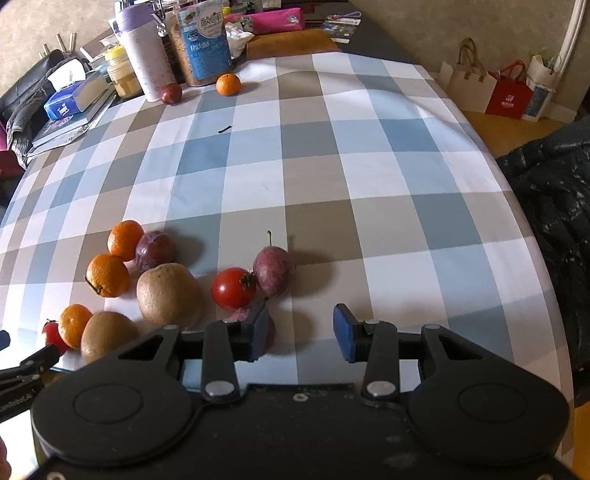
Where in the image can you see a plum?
(245, 315)

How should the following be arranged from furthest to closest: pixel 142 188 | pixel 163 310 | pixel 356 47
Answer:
pixel 356 47, pixel 142 188, pixel 163 310

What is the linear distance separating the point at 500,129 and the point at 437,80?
54.5cm

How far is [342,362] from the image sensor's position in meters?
0.193

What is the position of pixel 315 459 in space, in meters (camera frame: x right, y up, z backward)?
(0.002, -0.038, -0.037)

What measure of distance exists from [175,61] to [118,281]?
38.8cm

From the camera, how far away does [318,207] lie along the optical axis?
26.1cm

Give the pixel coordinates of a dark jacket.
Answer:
(552, 229)

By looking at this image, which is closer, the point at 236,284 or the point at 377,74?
the point at 236,284

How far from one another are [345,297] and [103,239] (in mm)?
272

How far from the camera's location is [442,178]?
27.2 cm

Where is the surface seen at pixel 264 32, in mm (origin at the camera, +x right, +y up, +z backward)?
(-82, 467, -479)

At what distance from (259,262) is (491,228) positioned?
0.775ft

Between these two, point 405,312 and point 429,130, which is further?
point 429,130

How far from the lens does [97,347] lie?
156mm

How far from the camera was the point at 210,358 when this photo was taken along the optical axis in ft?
0.223

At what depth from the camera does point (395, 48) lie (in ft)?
1.496

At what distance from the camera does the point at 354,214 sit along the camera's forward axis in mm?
255

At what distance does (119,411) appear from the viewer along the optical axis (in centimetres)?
4.1
